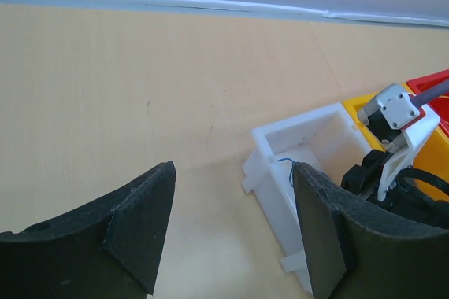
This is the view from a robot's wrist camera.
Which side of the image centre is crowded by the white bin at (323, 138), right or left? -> right
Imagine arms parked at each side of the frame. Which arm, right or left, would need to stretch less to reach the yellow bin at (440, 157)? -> right
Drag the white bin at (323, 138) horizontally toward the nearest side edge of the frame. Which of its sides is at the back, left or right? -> left
